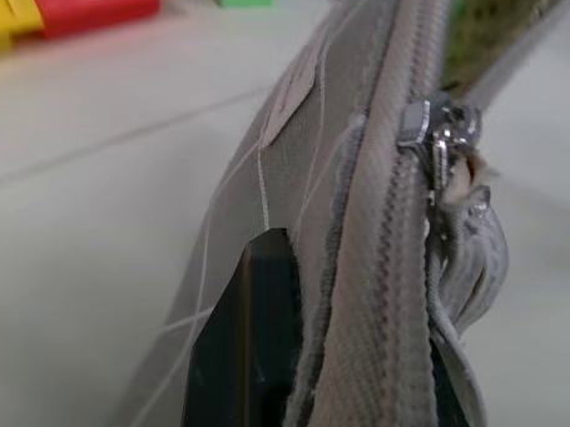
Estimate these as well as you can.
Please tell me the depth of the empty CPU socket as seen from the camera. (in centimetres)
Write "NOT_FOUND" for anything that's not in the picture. NOT_FOUND
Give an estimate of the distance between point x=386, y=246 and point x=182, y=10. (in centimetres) 38.8 cm
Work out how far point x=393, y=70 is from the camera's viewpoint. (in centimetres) 7.6 cm
